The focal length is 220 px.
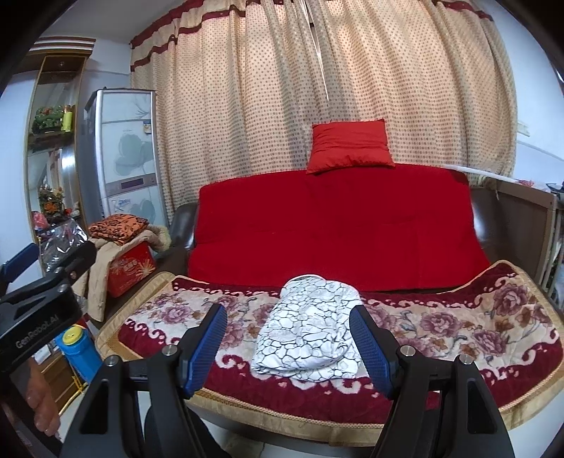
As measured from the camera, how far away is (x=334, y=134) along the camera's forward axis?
0.984 metres

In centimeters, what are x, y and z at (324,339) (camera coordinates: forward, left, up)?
(37.0, -6.6, -17.1)

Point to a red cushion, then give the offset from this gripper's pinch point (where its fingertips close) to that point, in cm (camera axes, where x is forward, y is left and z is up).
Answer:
(349,146), offset (77.9, -28.4, 50.0)

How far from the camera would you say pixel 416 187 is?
2.544 feet

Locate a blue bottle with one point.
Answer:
(79, 352)

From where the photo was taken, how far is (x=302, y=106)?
1000mm

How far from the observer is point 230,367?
1.475ft

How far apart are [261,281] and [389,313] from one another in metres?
0.519

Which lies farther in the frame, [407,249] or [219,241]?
[219,241]

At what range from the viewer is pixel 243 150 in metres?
1.167

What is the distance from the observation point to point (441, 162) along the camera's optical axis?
90.6 cm

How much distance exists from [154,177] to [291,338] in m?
1.420

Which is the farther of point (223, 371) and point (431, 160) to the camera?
point (431, 160)

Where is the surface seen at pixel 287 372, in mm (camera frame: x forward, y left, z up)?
(410, 1, -269)

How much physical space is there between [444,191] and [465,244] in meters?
0.244

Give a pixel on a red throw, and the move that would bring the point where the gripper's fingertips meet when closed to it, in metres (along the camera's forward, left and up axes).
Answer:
[335,226], offset (0.741, -0.191, 0.120)

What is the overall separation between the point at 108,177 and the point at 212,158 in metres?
0.692

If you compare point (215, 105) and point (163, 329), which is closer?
point (163, 329)

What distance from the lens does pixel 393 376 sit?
6.9 centimetres

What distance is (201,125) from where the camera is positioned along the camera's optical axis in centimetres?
113.9
